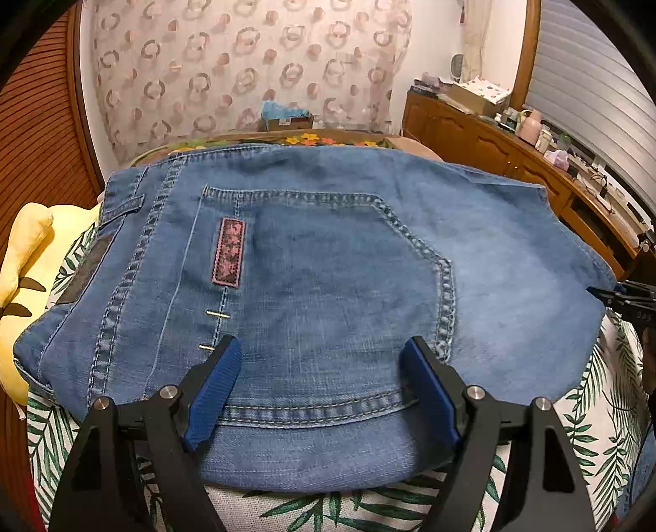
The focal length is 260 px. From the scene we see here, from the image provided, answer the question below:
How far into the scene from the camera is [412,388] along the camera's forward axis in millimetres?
93

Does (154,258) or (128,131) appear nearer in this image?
(154,258)

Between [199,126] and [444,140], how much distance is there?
66.06 inches

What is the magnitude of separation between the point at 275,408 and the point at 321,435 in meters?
0.021

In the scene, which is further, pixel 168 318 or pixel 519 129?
pixel 519 129

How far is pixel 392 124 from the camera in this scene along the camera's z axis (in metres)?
1.857

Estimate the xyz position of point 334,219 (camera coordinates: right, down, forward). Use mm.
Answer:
(4, -30, 162)

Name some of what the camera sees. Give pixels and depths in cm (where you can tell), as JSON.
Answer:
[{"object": "yellow plush toy", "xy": [24, 263]}, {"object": "dresser clutter", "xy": [533, 123]}, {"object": "jeans", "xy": [329, 267], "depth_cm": 13.8}]

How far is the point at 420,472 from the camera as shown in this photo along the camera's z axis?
66 mm

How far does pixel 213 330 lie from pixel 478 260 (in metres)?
0.167

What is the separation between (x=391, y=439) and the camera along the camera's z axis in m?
0.077

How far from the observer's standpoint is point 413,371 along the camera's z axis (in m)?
0.095

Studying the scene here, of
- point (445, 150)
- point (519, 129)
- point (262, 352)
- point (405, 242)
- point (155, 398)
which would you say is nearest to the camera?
point (155, 398)

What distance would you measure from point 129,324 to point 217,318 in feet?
0.155

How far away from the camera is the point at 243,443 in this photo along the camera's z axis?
0.071 meters

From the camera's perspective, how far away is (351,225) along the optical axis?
161mm

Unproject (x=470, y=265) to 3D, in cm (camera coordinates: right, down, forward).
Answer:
(9.5, -0.1, 15.2)

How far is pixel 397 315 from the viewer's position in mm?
122
